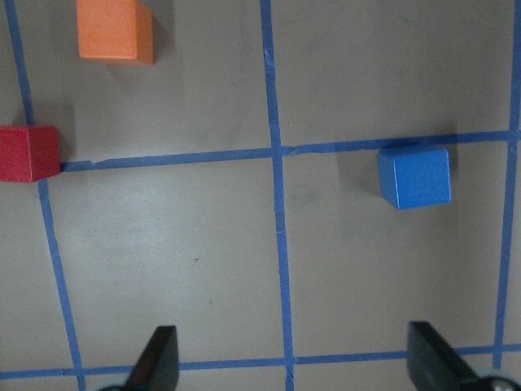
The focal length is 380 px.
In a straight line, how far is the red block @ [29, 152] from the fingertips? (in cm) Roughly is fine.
Approximately 30 cm.
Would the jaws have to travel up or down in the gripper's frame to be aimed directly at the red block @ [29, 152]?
Up.
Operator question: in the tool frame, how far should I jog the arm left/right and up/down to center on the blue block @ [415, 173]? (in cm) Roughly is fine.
Right by 12 cm / up by 6 cm.
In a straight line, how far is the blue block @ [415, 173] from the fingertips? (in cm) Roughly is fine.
Approximately 23 cm.
